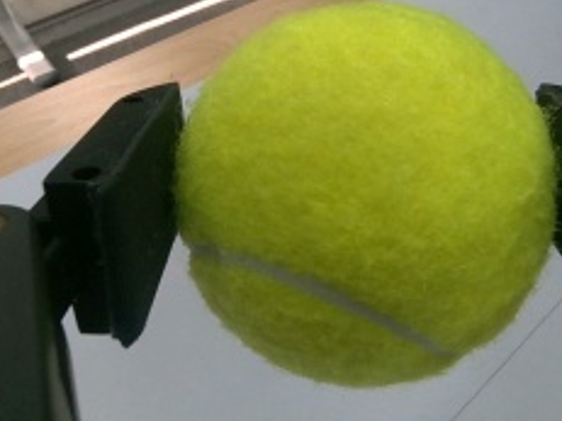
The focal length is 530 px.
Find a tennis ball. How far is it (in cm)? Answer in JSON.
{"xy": [368, 164], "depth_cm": 8.0}
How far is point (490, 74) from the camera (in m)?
0.090
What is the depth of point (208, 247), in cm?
9.1
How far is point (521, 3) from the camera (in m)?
0.516
